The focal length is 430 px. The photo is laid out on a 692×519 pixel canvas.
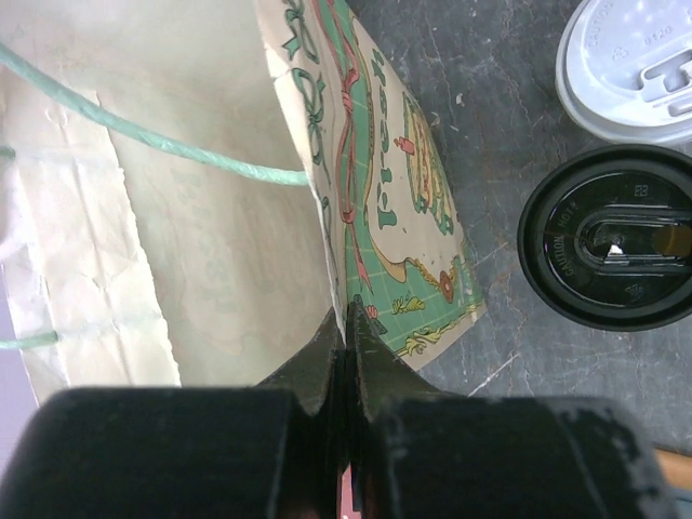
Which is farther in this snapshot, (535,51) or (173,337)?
(535,51)

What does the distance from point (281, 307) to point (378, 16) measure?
0.921 feet

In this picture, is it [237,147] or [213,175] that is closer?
[213,175]

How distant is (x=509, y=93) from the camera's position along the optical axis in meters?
0.323

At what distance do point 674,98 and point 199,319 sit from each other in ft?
0.808

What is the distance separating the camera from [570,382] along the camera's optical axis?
320mm

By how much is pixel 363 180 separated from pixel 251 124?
15.6 centimetres

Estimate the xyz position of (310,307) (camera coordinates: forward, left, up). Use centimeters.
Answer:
(27.6, 2.7, -3.0)

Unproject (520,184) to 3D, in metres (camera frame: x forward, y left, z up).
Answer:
(0.326, -0.130, 0.059)

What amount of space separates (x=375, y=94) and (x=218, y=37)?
0.336 feet

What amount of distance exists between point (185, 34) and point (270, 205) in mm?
109

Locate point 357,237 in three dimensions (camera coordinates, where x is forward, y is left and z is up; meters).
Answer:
(0.152, -0.002, 0.009)

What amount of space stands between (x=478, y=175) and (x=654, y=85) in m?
0.152

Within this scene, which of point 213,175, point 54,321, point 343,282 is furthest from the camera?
point 213,175

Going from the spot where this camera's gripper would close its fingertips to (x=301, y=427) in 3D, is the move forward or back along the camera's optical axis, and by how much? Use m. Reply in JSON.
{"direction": "back", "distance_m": 0.109}

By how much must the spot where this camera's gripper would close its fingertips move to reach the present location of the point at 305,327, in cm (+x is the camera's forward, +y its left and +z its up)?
(11.7, 2.8, -2.3)

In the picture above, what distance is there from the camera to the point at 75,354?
164 millimetres

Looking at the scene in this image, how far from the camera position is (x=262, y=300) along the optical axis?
0.247 m

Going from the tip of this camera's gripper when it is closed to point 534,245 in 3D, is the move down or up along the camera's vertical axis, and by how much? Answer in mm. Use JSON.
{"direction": "up", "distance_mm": 26}

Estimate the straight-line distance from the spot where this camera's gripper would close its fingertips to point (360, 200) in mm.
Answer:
42

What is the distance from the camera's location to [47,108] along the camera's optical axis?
0.178m

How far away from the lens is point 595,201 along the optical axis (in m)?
0.194

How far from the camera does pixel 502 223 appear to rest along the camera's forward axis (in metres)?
0.336

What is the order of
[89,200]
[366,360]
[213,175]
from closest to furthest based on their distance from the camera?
[366,360] < [89,200] < [213,175]

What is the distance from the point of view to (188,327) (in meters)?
0.204

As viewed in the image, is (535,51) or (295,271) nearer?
(295,271)

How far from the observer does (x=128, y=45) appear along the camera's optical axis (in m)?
0.203
